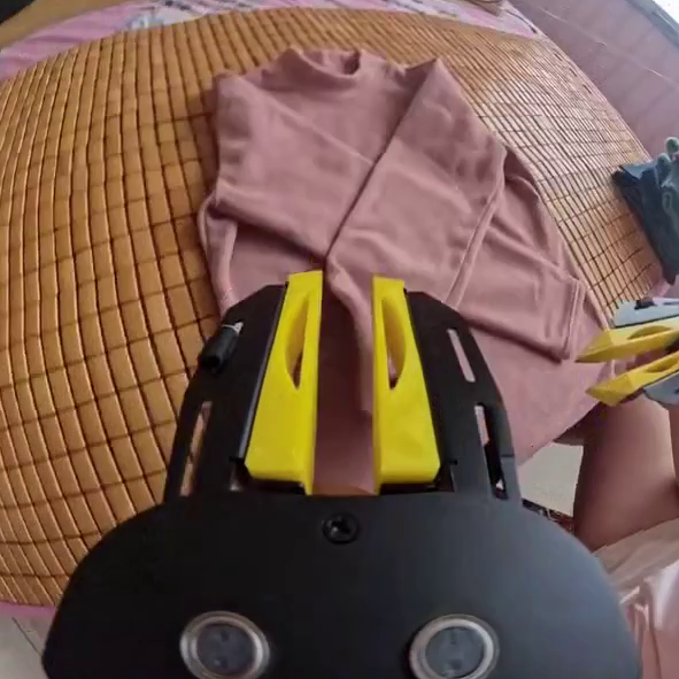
Find the distance between the surface at (609,213) and the camera. Use millimetres.
~465 millimetres
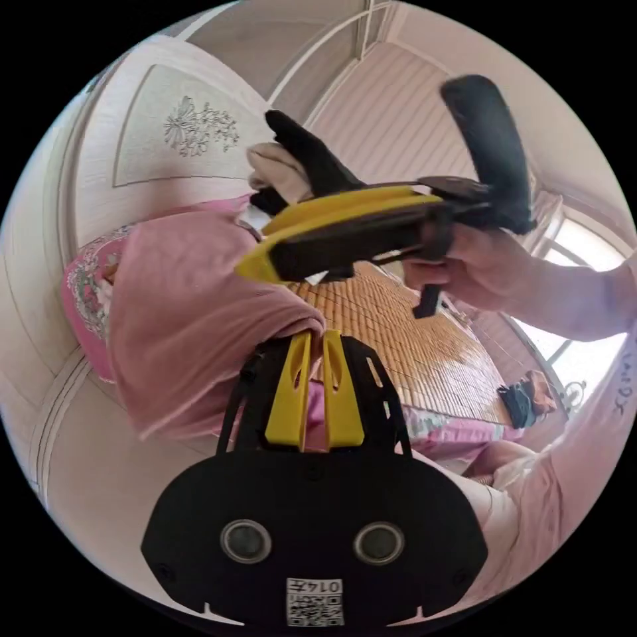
Find the distance between the surface at (353,429) and the camera. Use millimetres.
~64 millimetres
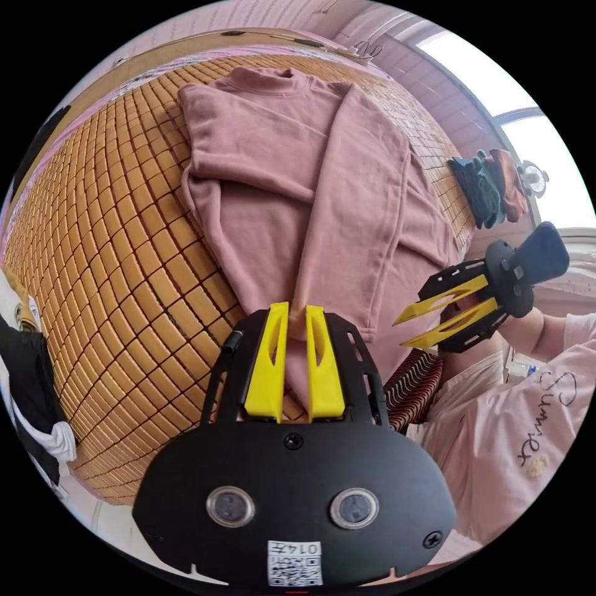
Find the distance between the surface at (286,217) and the camera. Use millimetres.
~173 millimetres
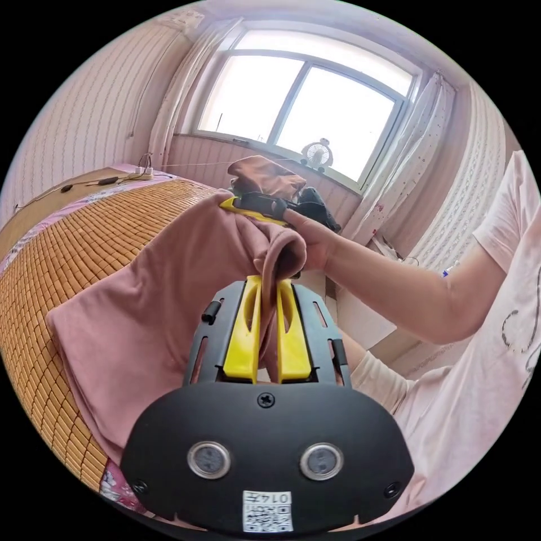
Find the distance between the surface at (195,162) and the camera. Use millimetres.
~1296 millimetres
